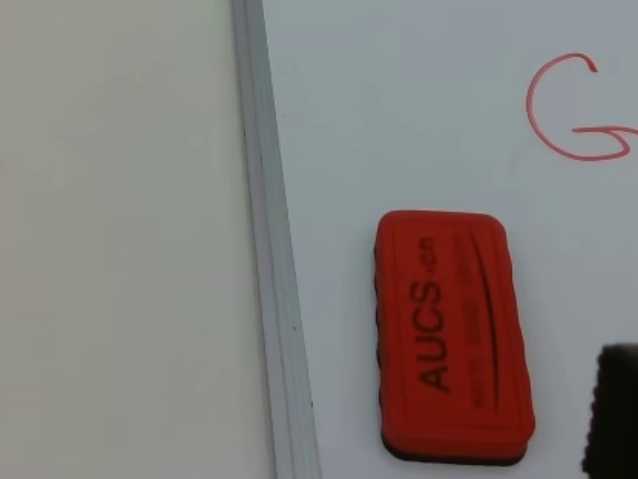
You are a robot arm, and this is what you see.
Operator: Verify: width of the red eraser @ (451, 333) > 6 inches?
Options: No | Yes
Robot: No
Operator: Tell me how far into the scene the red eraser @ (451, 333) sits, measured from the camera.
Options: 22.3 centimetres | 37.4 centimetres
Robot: 37.4 centimetres
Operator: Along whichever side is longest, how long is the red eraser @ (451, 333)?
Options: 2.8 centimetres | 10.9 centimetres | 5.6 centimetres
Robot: 10.9 centimetres
